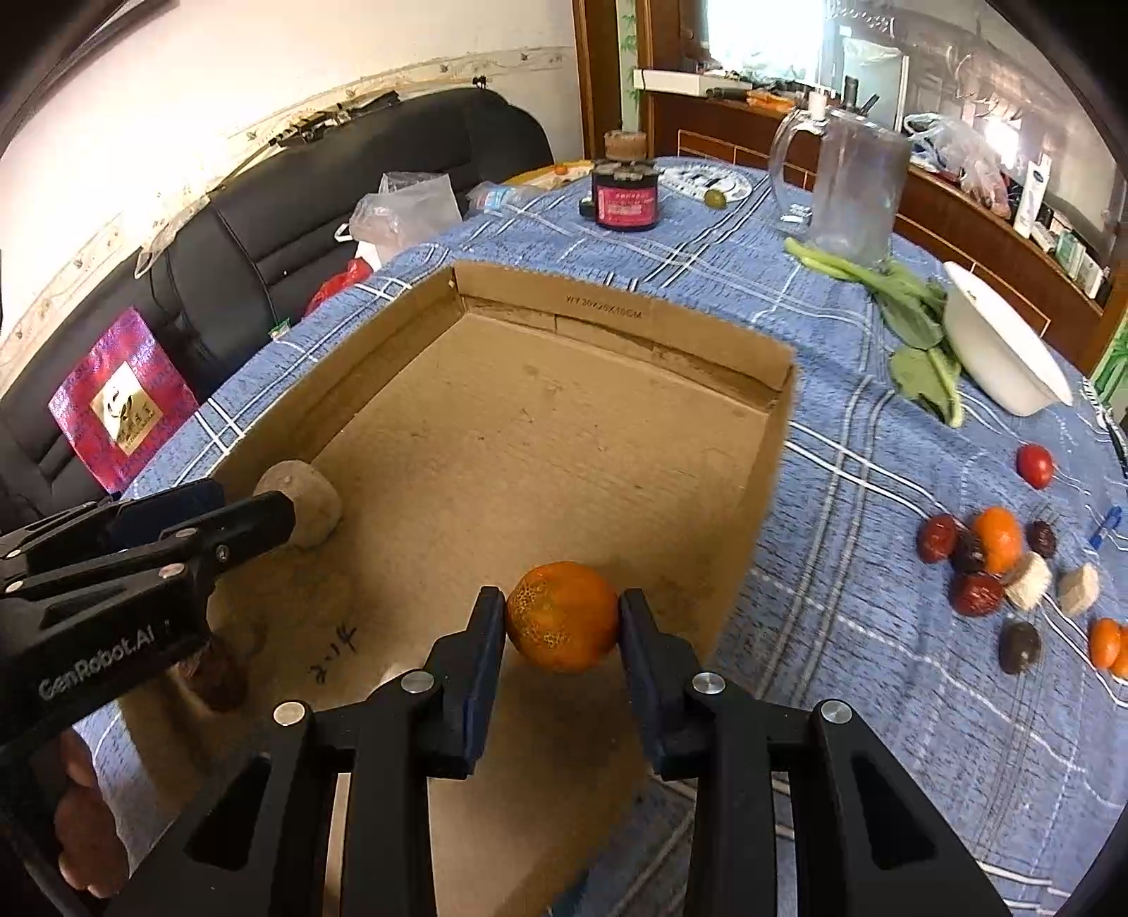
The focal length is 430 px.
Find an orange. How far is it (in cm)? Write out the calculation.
Pixel: (562, 612)
Endpoints: (562, 561), (562, 671)
Size in pixels = 671 - 561 = 110 px
Physical size ≈ 2.9 cm
Depth = focal length * physical size / size in pixels = 430 * 2.9 / 110 = 11.3 cm
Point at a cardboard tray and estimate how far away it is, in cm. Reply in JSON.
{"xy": [507, 422], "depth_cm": 20.4}
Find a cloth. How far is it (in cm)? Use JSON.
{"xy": [840, 612], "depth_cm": 14.2}
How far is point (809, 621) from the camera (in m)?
0.142
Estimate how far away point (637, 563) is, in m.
0.160
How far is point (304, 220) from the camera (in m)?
0.731
